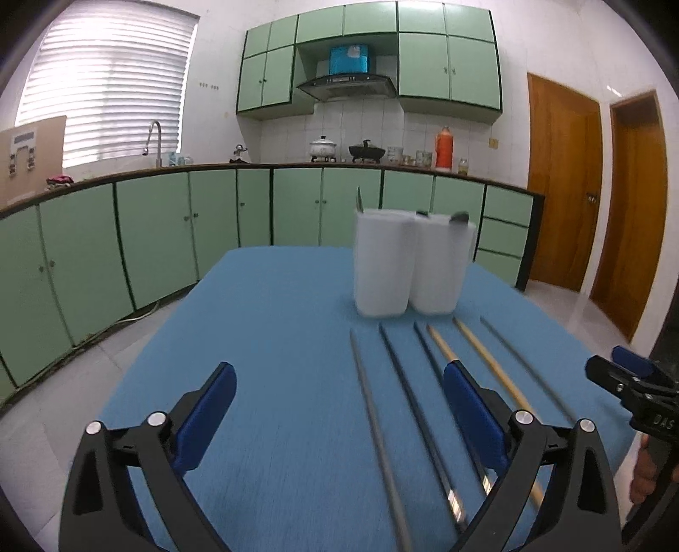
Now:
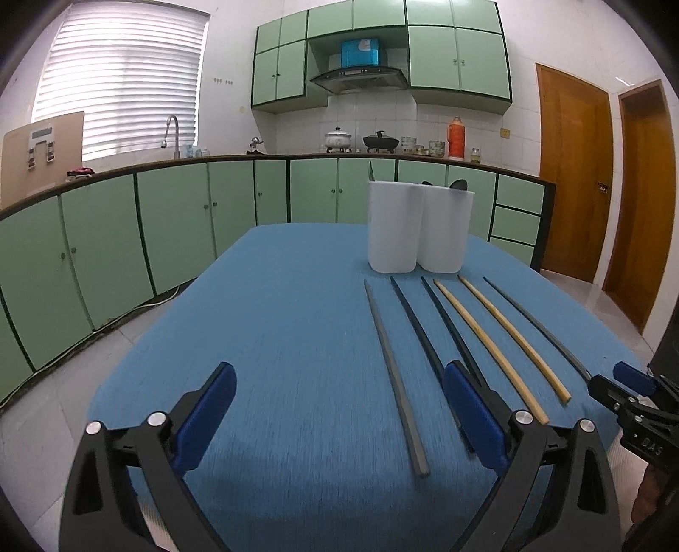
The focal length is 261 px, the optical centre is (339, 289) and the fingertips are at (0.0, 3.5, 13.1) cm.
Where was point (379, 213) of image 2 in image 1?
[368, 250]
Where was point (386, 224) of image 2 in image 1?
[376, 263]
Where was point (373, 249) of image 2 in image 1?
[360, 290]
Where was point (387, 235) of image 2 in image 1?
[376, 275]
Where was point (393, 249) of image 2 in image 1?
[383, 290]
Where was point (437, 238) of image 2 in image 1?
[432, 277]
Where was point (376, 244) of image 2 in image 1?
[364, 284]
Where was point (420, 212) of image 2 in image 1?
[414, 250]
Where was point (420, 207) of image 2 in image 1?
[414, 244]
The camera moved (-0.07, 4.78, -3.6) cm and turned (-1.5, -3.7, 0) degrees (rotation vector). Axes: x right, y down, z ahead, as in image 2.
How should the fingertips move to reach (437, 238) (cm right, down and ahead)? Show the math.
Same point in image 1: (432, 277)
Lens distortion: too large to triangulate
Depth by eye ≈ 33.8 cm
Right of the camera ≈ 13.4 cm
Down from the camera ≈ -7.1 cm
From the fingertips = (right, down, depth) - fingertips = (13.4, -7.1, 33.8) - (0.0, 3.5, 13.1) = (13.4, -10.6, 20.7) cm
Between the fingers? no
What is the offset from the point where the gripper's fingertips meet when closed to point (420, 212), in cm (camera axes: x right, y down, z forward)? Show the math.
Same point in image 1: (414, 250)
Lens distortion: too large to triangulate
Depth by eye ≈ 32.0 cm
Right of the camera ≈ 10.5 cm
Down from the camera ≈ -10.1 cm
From the fingertips = (right, down, depth) - fingertips = (10.5, -10.1, 32.0) - (0.0, 3.5, 13.1) = (10.5, -13.6, 18.9) cm
Between the fingers? no
